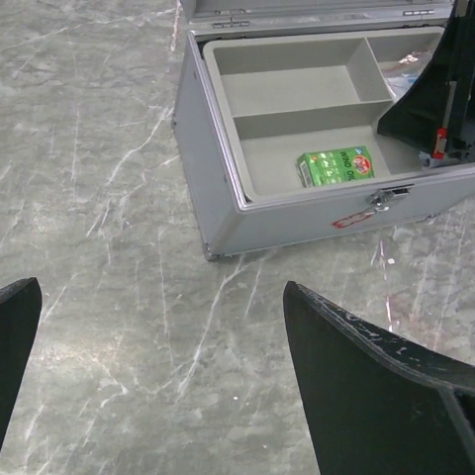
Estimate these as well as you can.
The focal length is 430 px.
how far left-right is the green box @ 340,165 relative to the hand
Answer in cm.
right: 13.6 cm
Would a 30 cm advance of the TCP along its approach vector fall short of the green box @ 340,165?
nope
